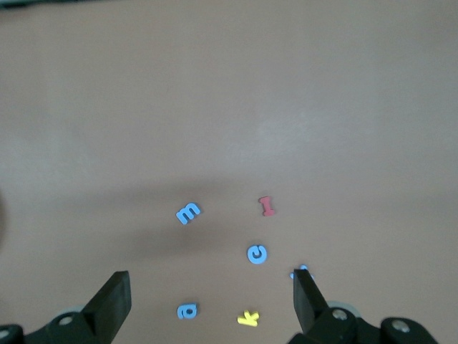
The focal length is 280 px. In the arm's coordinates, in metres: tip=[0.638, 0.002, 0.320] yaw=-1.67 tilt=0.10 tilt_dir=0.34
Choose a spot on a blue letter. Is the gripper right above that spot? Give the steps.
Blue letter: pixel (187, 211)
Where the gripper would land: (231, 202)
Gap right in the picture ≈ -0.075 m
Gap up in the picture ≈ -0.013 m
Picture right, in the arm's axes = (cos(yaw), sin(yaw)) = (cos(-1.67), sin(-1.67)) = (-0.099, -0.995)
Picture up, in the arm's axes = (-sin(yaw), cos(yaw)) = (0.995, -0.099)
Move = gap right × picture right + gap up × picture up = -0.075 × (-0.099, -0.995) + (-0.013) × (0.995, -0.099) = (-0.006, 0.076) m
Goal = tip + move = (0.638, 0.002) + (-0.006, 0.076) = (0.632, 0.078) m
Length of the move = √((-0.006)² + 0.076²) = 0.076 m
Lined up (within 0.02 m)? 0.076 ≥ 0.02, so no
